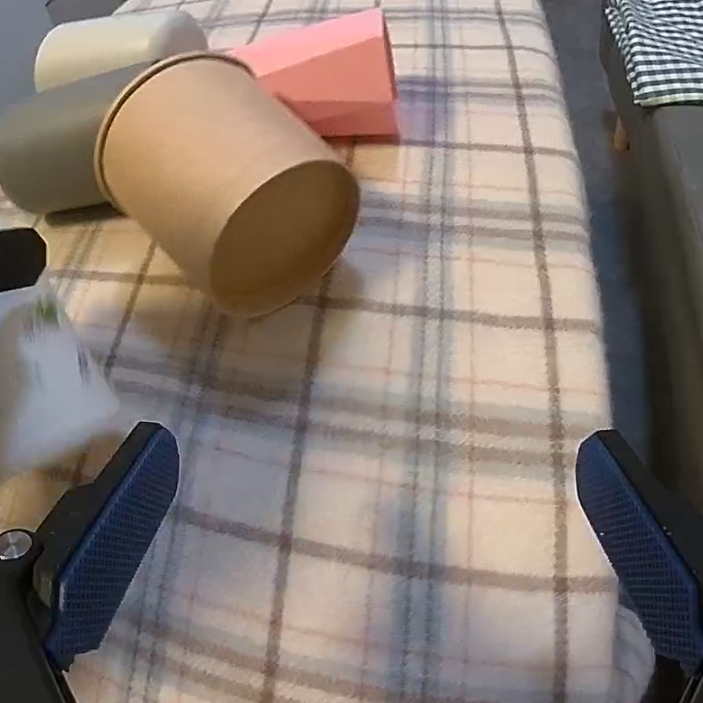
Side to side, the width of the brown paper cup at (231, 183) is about 7.1 cm.
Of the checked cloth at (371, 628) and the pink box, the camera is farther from the pink box.
